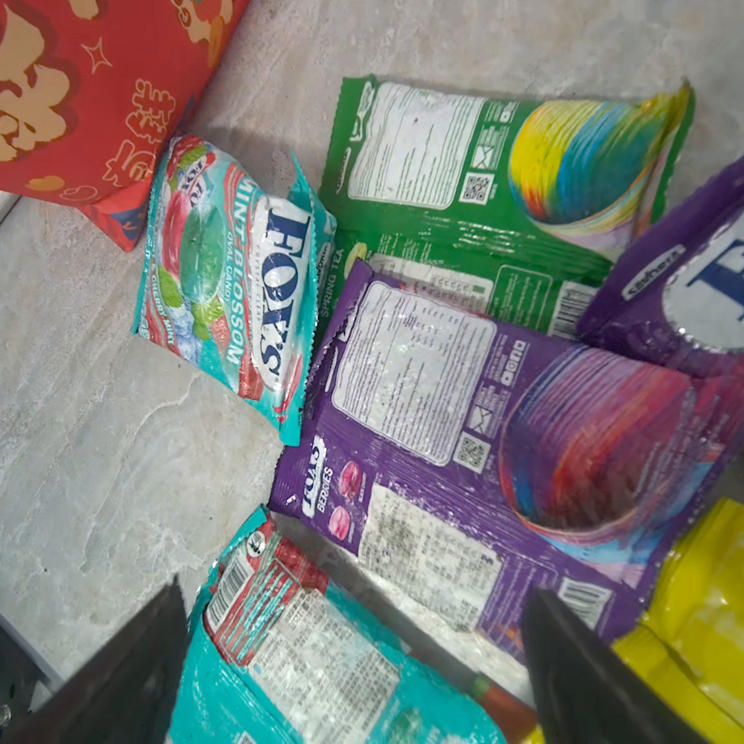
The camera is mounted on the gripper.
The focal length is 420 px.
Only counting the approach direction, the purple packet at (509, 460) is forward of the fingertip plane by 6.2cm.
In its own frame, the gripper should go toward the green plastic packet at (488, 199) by 5.8cm right and 6.9cm up.
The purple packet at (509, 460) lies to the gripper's right.
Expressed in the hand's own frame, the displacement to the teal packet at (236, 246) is 5.7cm left, 4.5cm up and 15.4cm forward.
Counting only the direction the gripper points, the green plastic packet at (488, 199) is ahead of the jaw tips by 12.3cm.
